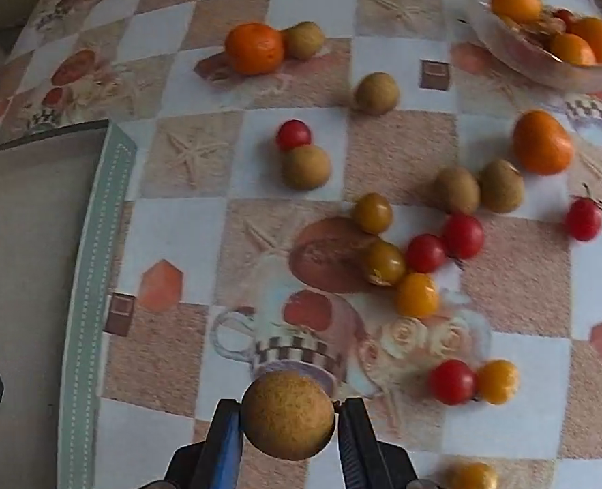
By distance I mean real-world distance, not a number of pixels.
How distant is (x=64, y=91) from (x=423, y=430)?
0.375 meters

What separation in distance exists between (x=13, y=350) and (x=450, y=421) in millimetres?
284

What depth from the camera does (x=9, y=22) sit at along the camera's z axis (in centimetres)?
69.8

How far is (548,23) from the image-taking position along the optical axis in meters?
0.213

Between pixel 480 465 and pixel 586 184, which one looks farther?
pixel 586 184

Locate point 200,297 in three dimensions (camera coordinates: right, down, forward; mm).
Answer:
(-56, 29, 229)

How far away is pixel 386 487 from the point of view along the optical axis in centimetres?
7.0

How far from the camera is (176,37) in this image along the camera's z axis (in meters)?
0.299

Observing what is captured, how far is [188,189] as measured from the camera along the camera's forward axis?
0.251 m

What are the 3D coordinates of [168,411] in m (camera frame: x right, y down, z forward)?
(-0.074, 0.092, 0.212)

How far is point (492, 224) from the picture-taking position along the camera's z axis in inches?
8.26

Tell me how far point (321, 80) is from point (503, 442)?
0.772ft

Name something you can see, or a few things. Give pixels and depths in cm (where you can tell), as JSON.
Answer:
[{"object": "brown longan", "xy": [287, 415], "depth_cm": 9.9}, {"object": "glass bowl", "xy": [524, 60]}]

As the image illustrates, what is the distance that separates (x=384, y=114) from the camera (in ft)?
0.793

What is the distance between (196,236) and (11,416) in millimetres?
187

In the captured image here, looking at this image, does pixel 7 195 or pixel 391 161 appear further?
pixel 7 195

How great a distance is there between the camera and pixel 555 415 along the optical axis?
17.3 cm
